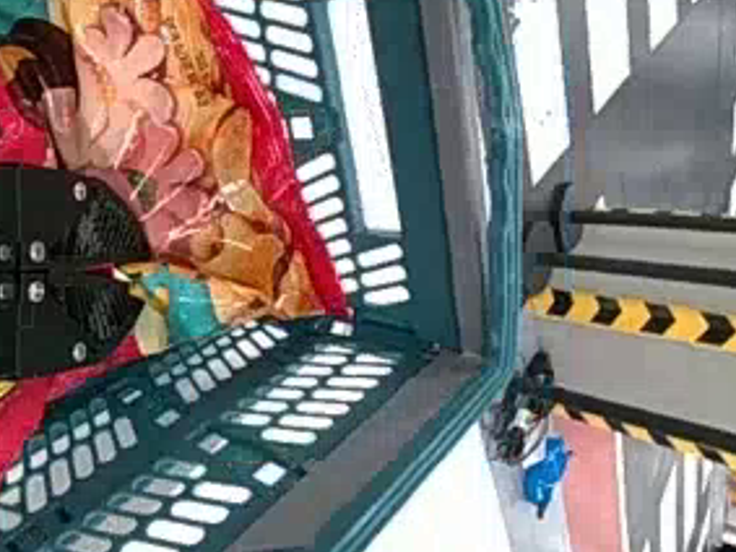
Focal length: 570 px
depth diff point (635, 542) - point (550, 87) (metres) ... 2.6
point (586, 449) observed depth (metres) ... 3.5
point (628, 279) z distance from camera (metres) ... 2.4
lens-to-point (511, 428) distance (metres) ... 2.4
